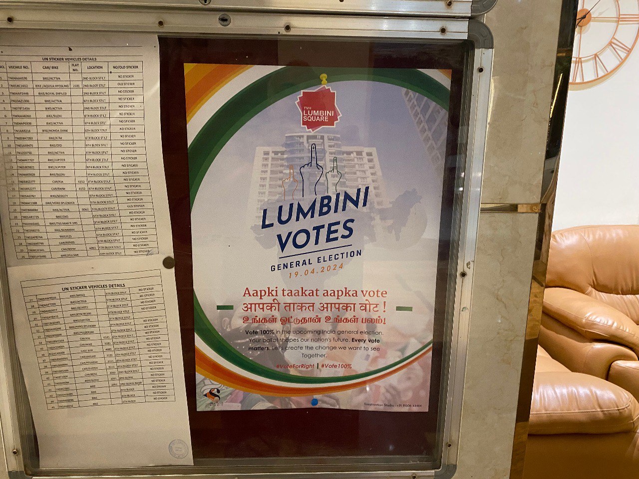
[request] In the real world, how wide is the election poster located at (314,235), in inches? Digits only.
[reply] 11.7
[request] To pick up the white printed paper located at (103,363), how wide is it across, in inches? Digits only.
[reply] 7.7
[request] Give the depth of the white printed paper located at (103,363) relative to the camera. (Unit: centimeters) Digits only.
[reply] 66.9
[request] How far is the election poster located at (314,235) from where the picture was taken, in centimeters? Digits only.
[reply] 65.0
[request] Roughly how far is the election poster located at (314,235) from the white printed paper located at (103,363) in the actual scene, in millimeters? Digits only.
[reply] 307
